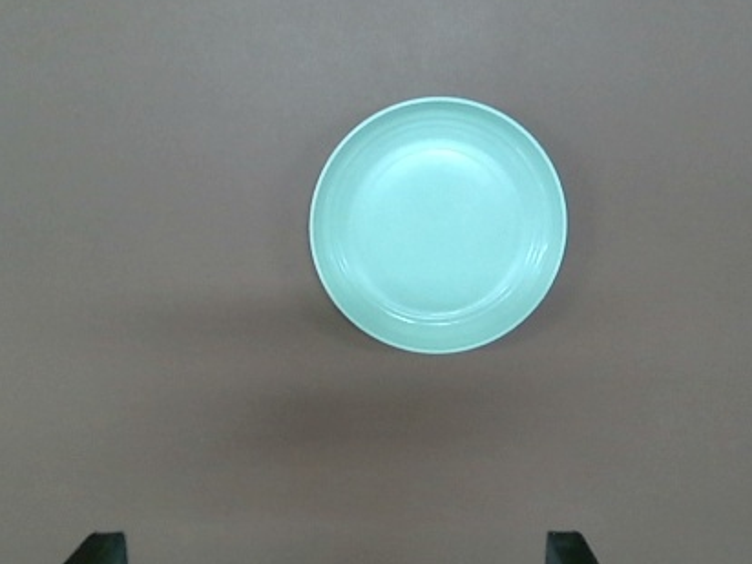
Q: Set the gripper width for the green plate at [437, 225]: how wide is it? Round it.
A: 20 centimeters
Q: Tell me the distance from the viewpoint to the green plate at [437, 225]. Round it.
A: 56 centimeters
